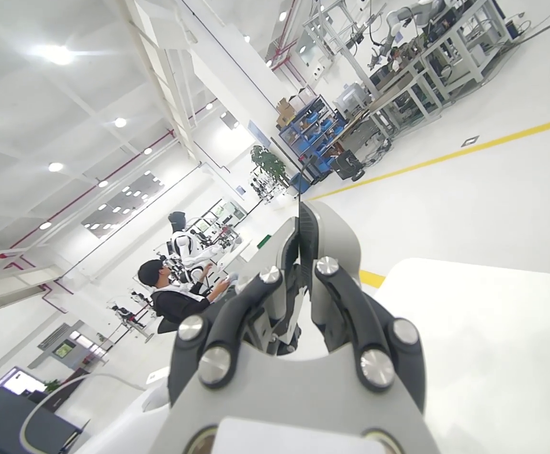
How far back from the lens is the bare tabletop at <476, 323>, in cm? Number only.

30

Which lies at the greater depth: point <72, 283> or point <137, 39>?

point <72, 283>

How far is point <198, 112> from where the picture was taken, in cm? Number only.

643

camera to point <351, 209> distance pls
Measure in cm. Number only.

276

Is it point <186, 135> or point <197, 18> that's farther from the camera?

point <186, 135>

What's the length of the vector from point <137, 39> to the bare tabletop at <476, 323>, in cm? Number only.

581

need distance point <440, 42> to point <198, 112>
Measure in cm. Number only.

605

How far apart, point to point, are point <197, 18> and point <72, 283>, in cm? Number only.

659

